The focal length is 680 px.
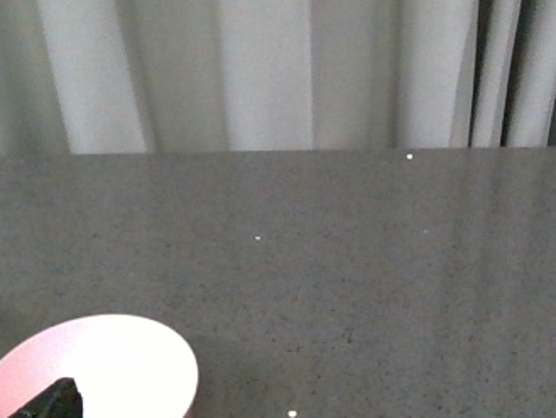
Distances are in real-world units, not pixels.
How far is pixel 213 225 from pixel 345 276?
13.8cm

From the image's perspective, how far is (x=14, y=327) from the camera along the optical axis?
1.584ft

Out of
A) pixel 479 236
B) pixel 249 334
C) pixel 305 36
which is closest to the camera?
pixel 249 334

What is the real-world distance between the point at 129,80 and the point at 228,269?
253mm

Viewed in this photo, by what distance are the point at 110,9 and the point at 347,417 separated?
1.465 ft

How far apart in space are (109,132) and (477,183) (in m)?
0.380

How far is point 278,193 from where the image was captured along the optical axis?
2.137ft

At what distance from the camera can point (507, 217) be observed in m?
0.598

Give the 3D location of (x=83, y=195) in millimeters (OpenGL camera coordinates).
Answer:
(-187, 12, -659)

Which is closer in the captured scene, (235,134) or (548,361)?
(548,361)

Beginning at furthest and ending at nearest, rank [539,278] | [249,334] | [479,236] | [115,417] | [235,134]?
[235,134], [479,236], [539,278], [249,334], [115,417]

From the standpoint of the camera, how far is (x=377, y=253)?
1.804ft

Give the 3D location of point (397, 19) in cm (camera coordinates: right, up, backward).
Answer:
(11.8, 18.5, -66.5)

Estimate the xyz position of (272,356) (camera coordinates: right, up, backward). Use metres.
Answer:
(-0.003, -0.098, -0.446)

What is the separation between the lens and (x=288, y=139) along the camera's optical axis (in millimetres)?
715

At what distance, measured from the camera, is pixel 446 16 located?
635 mm

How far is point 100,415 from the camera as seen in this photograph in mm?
402

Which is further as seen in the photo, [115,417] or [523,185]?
[523,185]

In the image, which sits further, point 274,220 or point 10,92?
point 10,92

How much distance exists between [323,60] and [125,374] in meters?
0.378

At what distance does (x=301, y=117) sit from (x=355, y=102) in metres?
0.058

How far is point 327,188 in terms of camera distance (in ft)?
2.154

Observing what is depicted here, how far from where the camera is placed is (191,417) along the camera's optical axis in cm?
40.1
